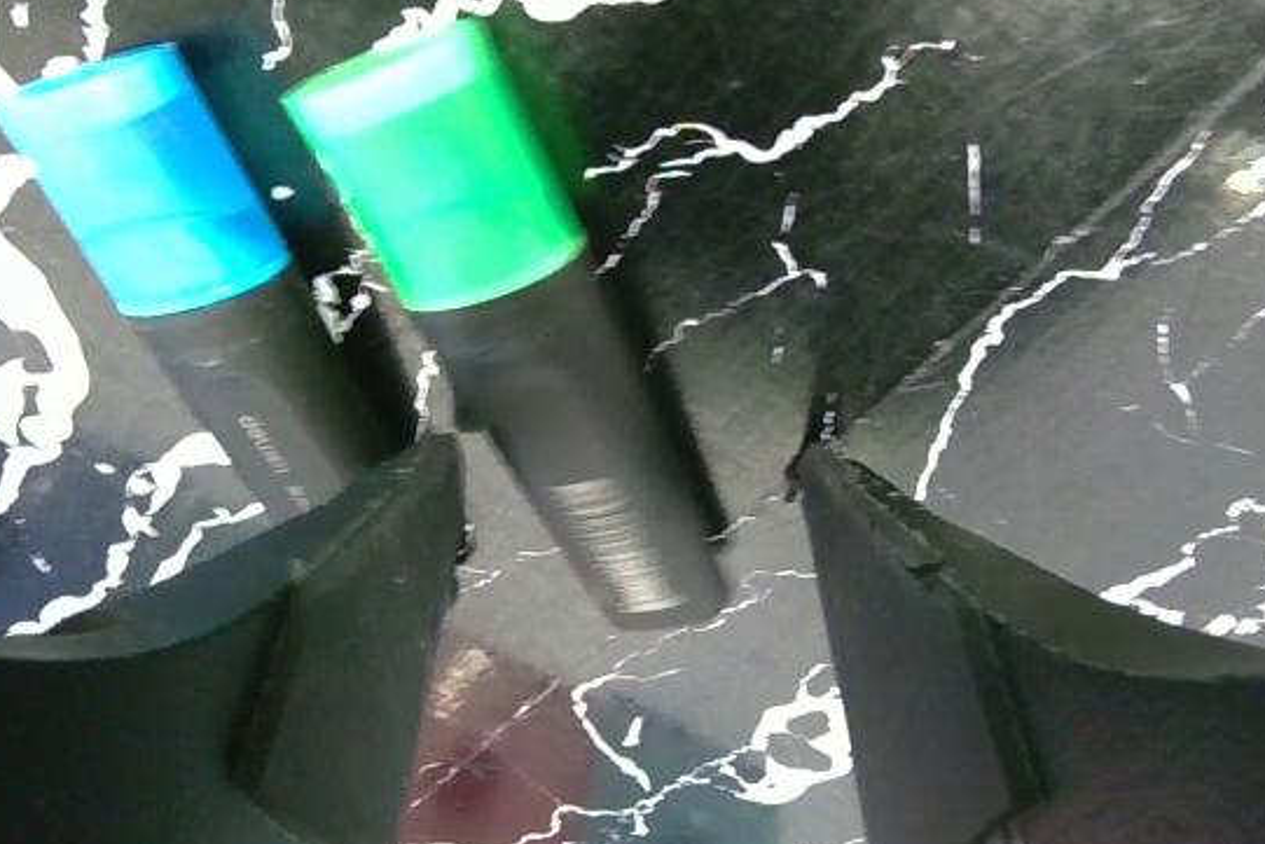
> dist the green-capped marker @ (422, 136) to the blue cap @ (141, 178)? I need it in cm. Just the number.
4.2
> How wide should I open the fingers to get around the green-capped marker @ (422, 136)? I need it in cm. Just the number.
2.4
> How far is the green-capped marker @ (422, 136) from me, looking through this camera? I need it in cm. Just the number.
10.6
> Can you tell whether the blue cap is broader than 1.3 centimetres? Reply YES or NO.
YES
